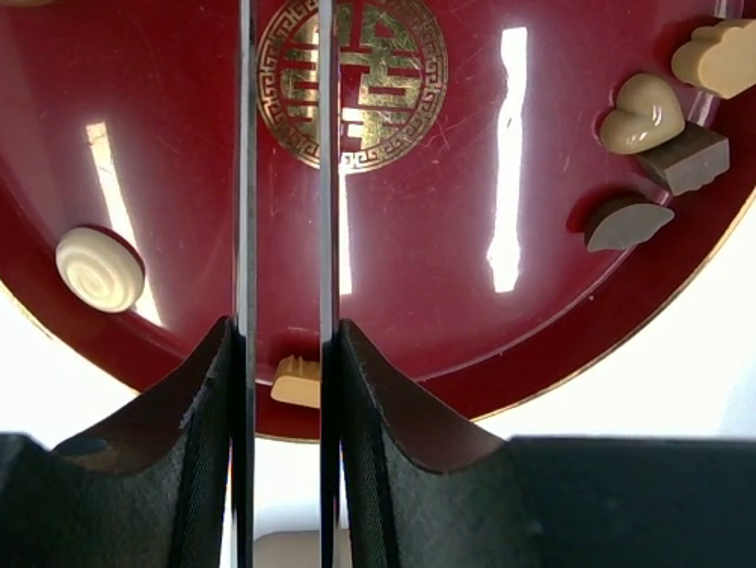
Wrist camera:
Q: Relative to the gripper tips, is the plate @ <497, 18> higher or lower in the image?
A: Higher
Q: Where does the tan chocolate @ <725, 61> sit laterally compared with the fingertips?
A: Right 14.9 centimeters
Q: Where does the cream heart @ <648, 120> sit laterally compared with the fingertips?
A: Right 13.0 centimeters
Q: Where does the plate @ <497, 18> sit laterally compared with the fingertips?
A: Right 7.4 centimeters
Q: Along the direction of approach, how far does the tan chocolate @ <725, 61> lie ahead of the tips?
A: 9.6 centimeters
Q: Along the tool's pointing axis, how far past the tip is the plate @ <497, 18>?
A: 11.5 centimeters
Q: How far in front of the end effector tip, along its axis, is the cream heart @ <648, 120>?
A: 9.2 centimeters
